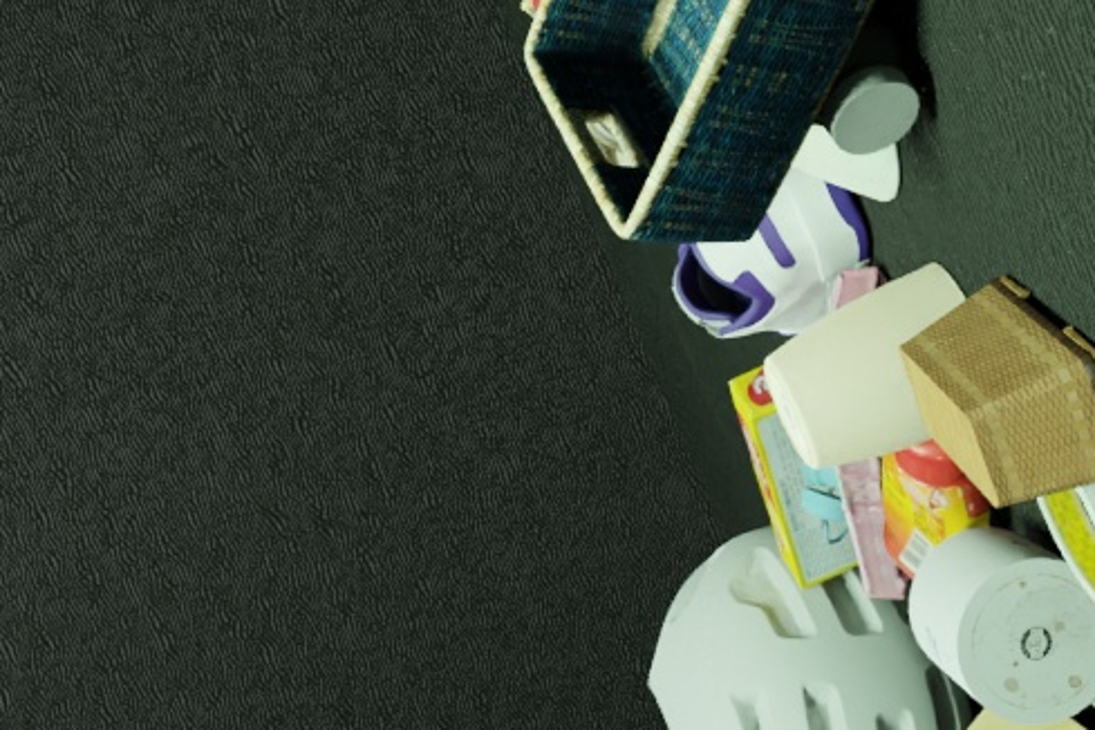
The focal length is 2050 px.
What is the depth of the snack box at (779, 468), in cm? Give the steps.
Endpoints: (755, 367), (822, 584)
Actual size ~ 15.9 cm
Size in the image = sqrt((822 - 755)**2 + (584 - 367)**2) = 227 px
Depth = focal length * actual size / size in the image = 2050 * 15.9 / 227 = 143.6 cm
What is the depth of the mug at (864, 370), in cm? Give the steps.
Endpoints: (769, 388), (966, 296)
Actual size ~ 11.4 cm
Size in the image = sqrt((966 - 769)**2 + (388 - 296)**2) = 217 px
Depth = focal length * actual size / size in the image = 2050 * 11.4 / 217 = 107.7 cm
